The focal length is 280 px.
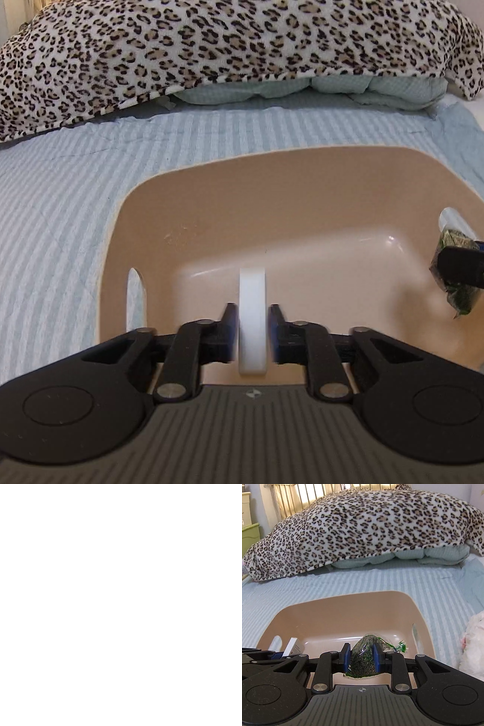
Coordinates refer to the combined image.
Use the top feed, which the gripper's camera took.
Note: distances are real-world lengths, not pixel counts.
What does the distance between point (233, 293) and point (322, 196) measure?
12.6cm

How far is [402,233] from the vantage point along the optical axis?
28.4cm

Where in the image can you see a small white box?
(252, 320)

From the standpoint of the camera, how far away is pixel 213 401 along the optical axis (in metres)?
0.06

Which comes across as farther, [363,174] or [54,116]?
[54,116]

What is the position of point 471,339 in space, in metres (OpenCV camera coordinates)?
(0.212, 0.091, 0.180)

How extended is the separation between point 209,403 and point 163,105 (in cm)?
59.2

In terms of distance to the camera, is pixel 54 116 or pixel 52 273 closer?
pixel 52 273

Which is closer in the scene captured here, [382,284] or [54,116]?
[382,284]

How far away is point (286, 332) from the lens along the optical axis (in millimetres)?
99

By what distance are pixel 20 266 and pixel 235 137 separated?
384 millimetres

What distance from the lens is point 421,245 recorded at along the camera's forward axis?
0.26m

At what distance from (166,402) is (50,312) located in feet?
0.85

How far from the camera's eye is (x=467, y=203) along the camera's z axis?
0.630 ft

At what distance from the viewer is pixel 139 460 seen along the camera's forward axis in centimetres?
3.7

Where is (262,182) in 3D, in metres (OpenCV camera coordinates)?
(0.017, -0.051, 0.234)

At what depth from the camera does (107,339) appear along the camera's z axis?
0.12 m

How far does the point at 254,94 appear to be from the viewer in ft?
1.75

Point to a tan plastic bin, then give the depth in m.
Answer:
(327, 193), 0.255 m
